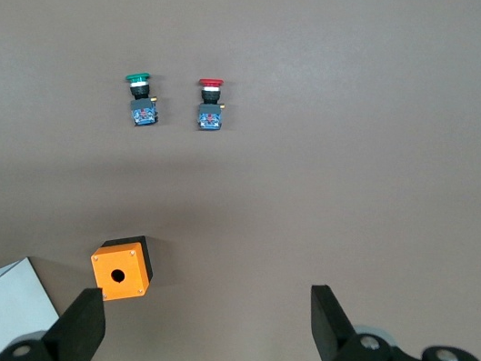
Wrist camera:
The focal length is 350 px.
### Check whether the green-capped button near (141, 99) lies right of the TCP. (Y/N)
N

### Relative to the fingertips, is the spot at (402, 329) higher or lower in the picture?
The spot at (402, 329) is lower in the picture.

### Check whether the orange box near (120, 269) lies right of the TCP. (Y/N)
N

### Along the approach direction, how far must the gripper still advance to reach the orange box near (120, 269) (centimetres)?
Roughly 37.3cm.

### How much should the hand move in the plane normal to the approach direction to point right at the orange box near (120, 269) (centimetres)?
It's 16.0cm left and 15.0cm down in the gripper's frame.

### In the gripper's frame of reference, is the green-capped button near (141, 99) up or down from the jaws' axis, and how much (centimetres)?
The gripper should go 11.5cm up.

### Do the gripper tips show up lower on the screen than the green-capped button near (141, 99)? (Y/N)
Y.

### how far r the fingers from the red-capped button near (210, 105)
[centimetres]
40.9cm away.

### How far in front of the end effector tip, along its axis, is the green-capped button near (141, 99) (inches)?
Approximately 15.6in.

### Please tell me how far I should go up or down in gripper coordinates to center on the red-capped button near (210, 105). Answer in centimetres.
It's 10.5cm up in the gripper's frame.

